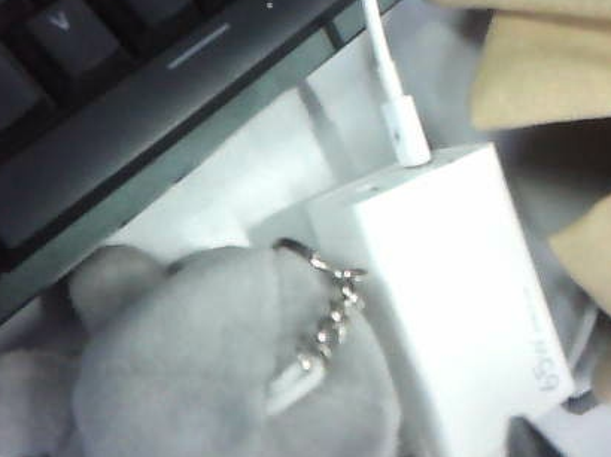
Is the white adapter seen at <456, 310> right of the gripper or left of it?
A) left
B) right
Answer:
B
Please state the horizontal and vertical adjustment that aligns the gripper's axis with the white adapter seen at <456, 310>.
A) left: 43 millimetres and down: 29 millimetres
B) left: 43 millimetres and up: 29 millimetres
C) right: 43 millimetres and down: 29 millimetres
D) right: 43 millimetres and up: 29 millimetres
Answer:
C
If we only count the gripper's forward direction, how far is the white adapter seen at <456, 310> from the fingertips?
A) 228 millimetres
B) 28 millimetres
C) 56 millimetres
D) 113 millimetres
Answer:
C
